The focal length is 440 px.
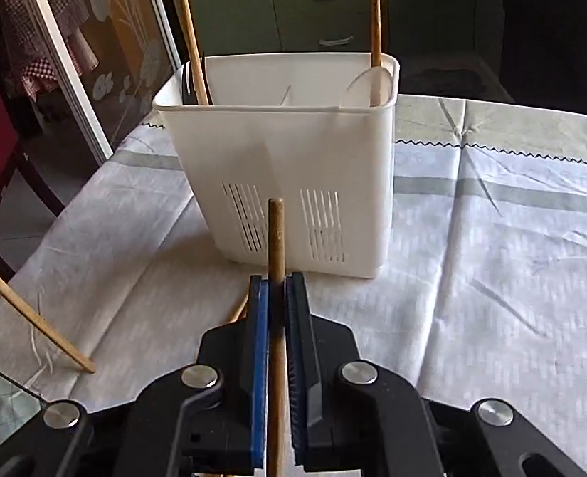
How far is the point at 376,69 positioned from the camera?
243mm

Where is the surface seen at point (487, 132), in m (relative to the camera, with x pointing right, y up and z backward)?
(0.206, 0.106, -0.422)

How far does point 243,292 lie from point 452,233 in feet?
0.58

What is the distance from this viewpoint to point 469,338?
288 millimetres

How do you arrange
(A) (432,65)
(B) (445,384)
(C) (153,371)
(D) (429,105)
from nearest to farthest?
(B) (445,384)
(C) (153,371)
(D) (429,105)
(A) (432,65)

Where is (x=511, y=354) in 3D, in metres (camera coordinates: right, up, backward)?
(0.152, -0.085, -0.273)

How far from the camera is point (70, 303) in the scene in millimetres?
357

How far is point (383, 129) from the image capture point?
22.3 cm

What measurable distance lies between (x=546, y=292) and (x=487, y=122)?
21.5 centimetres

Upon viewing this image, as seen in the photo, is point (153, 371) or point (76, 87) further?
point (76, 87)

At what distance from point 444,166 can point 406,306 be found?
0.518 ft

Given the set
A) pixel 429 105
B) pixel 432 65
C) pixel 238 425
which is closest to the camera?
pixel 238 425

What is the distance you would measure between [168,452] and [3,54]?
59.03 inches

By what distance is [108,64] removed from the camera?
1.05 m

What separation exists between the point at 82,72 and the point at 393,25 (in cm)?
129.4

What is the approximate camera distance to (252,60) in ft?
0.90

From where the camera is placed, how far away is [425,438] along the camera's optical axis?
0.07 m

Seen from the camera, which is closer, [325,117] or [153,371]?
[325,117]

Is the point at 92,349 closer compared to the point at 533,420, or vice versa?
the point at 533,420

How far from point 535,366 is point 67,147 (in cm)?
206.6

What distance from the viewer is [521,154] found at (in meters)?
0.40

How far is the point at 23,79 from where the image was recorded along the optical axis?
44.02 inches

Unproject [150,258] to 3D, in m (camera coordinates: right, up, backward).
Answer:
(-0.127, -0.019, -0.379)
